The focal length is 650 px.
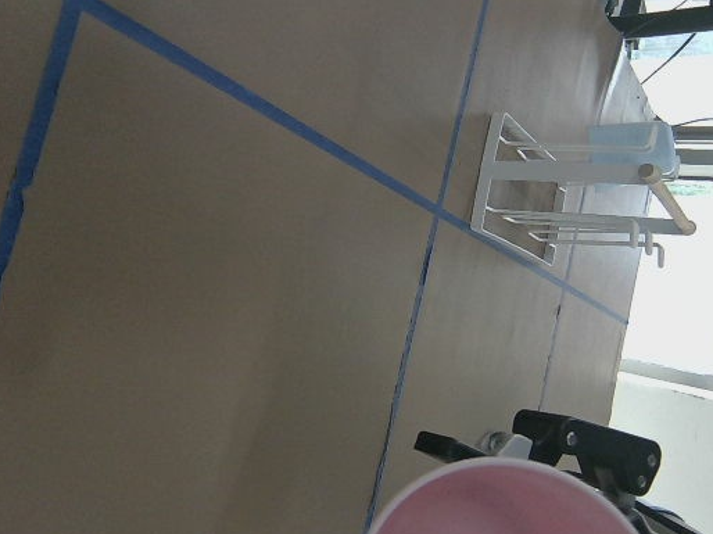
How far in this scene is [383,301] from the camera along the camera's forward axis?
1.899ft

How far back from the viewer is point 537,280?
86.7cm

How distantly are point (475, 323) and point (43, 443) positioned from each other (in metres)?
0.496

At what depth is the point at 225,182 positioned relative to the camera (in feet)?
1.365

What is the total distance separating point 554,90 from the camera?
831mm

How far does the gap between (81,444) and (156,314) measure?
8.3 cm

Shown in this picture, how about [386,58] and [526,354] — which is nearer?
[386,58]

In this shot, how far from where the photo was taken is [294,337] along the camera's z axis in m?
0.490

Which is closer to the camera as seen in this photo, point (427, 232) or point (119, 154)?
point (119, 154)

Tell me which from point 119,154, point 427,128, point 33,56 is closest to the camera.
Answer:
point 33,56

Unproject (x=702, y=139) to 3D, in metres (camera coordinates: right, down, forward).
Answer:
(0.669, -0.247, 1.252)

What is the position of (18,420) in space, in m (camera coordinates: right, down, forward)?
(-0.173, 0.079, 0.327)

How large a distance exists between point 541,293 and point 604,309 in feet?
1.003

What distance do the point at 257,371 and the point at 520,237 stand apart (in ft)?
1.485

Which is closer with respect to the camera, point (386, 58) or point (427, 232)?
point (386, 58)

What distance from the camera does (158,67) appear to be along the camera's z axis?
36.6cm

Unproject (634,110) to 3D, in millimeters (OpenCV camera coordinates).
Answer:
(483, -272, 1126)

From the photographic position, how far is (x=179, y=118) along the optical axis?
0.382 meters

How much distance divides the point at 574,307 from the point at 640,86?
43.2 centimetres

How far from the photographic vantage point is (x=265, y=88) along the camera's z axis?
0.433 metres

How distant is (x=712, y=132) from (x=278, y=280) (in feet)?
3.611

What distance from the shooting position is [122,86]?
350mm

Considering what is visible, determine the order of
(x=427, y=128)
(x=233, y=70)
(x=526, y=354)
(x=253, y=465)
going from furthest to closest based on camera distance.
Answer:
(x=526, y=354), (x=427, y=128), (x=253, y=465), (x=233, y=70)
